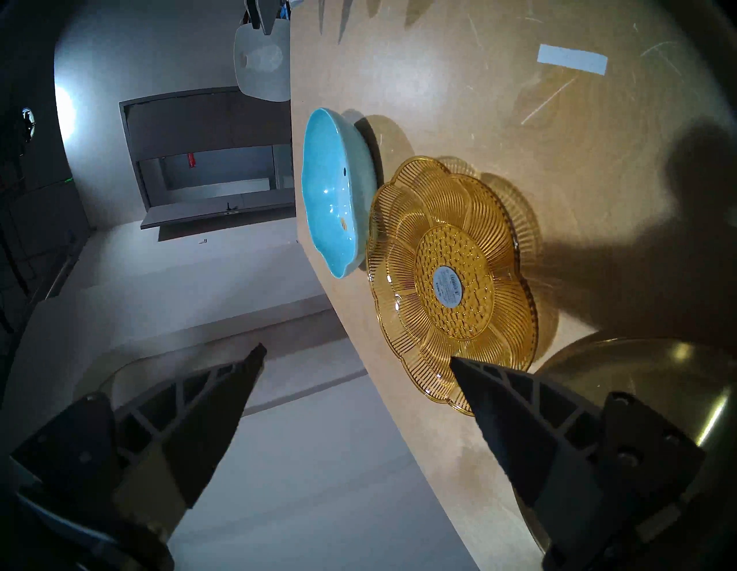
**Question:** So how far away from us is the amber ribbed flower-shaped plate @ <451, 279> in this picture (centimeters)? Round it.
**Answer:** Approx. 25cm

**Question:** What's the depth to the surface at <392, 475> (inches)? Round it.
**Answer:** Approx. 54in

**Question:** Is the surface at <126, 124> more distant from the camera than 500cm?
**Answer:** No

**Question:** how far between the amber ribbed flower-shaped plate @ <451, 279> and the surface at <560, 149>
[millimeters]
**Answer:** Approx. 136mm

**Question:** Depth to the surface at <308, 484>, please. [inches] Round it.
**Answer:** Approx. 46in

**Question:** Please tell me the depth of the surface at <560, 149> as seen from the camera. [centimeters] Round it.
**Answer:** Approx. 14cm

